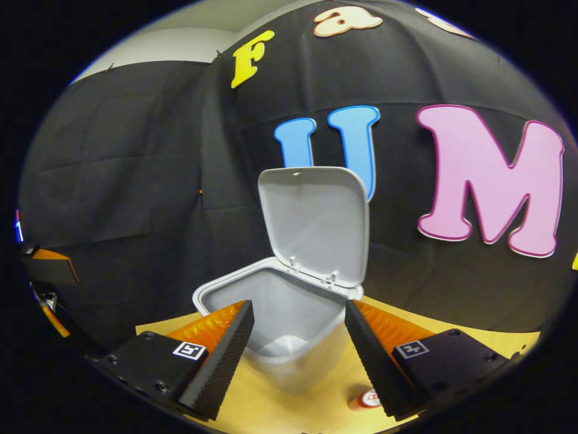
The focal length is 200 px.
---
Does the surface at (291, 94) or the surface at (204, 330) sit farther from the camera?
The surface at (291, 94)

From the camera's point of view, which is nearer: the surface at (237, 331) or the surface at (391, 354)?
The surface at (391, 354)

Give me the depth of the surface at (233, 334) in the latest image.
8.7 cm

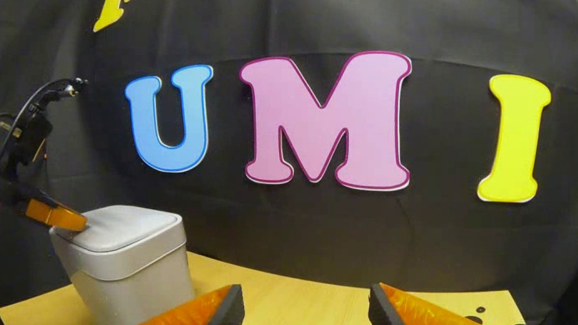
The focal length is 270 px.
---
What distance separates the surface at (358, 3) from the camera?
45.3 cm

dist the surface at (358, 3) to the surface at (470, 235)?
61.0 cm

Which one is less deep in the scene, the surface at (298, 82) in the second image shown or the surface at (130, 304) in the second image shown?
The surface at (130, 304) in the second image shown

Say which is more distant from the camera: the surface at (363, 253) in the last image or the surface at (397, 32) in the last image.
The surface at (363, 253) in the last image

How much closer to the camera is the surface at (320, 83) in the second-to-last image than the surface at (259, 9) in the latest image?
13.6 cm

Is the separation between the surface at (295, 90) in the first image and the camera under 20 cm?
Nope

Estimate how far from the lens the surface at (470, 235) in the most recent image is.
45.8 cm

